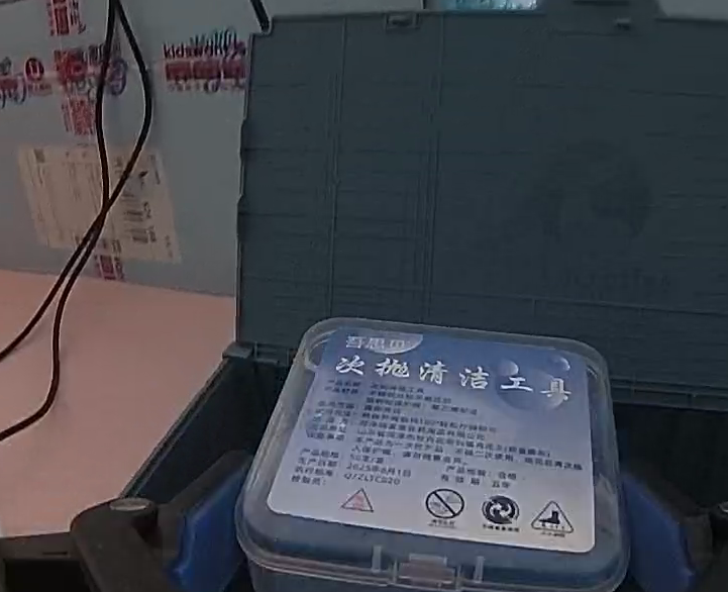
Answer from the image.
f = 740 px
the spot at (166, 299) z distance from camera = 0.458 m
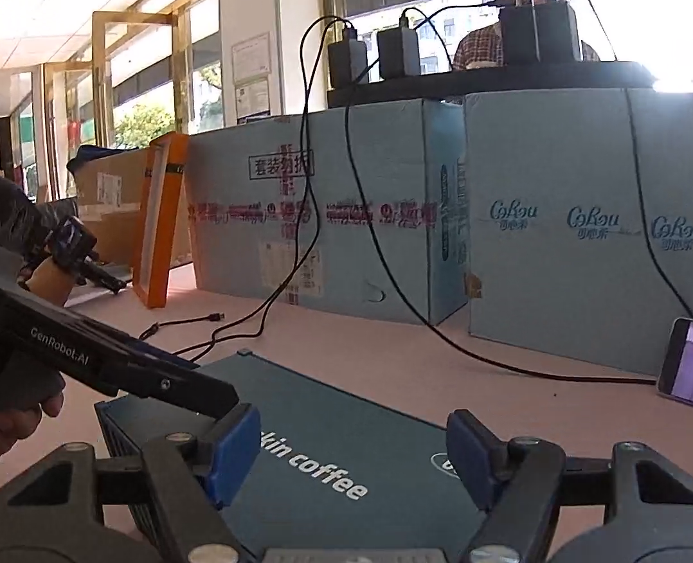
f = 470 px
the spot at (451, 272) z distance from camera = 0.611 m
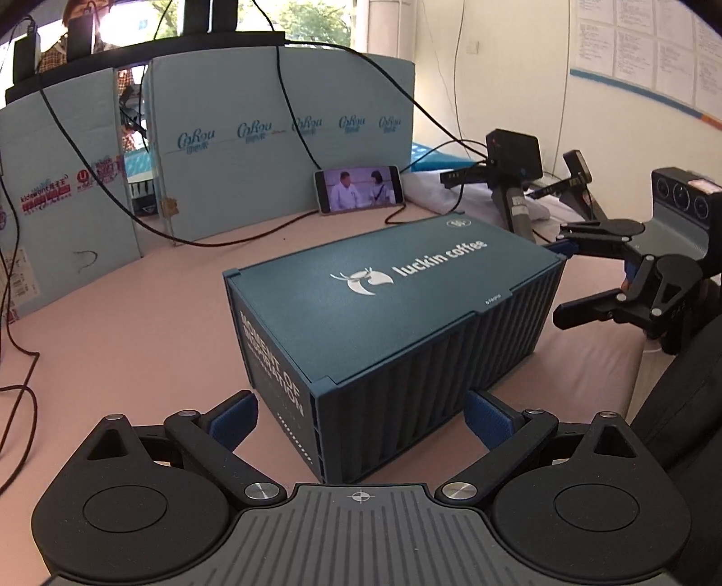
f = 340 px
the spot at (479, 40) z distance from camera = 1.419 m
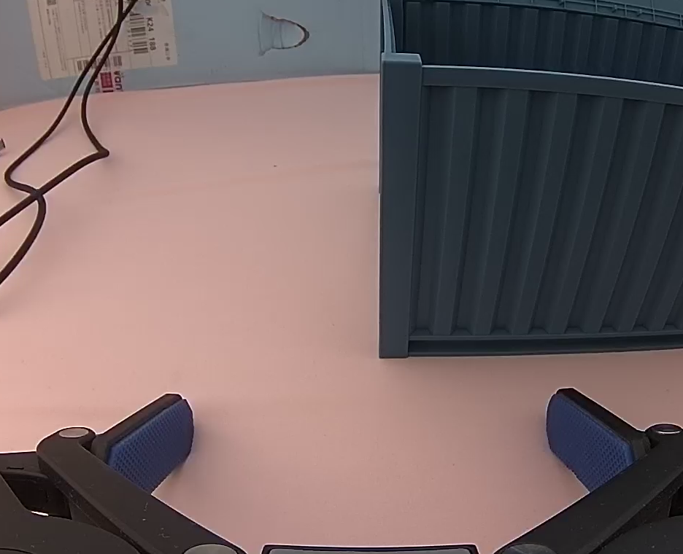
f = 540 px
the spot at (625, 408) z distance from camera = 0.151 m
